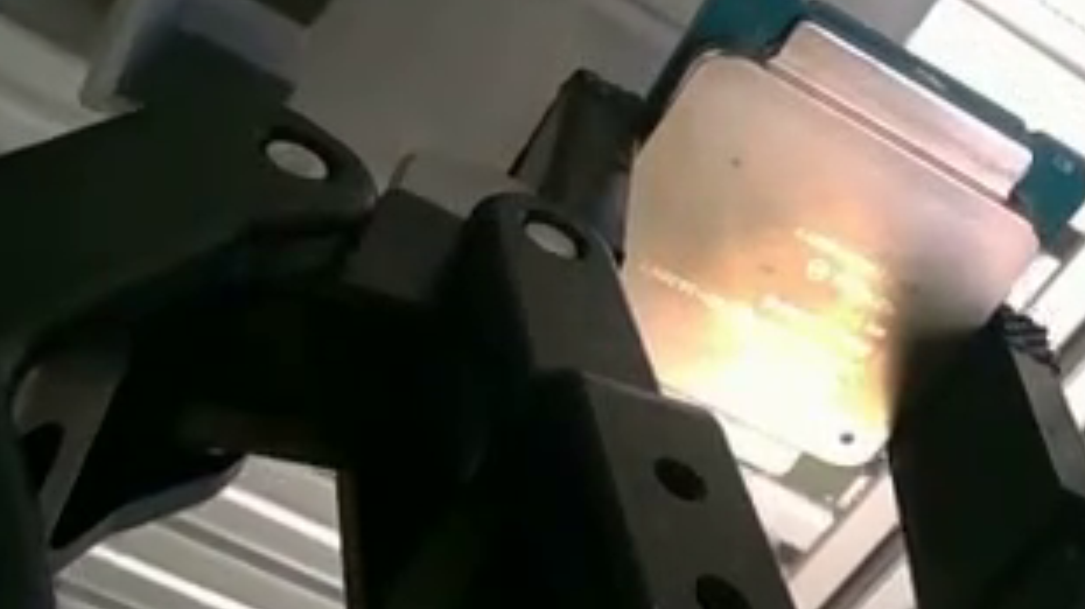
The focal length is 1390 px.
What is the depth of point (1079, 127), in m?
0.321
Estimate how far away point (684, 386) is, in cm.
14.6
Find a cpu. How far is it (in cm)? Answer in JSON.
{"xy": [824, 267], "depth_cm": 13.9}
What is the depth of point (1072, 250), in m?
0.338
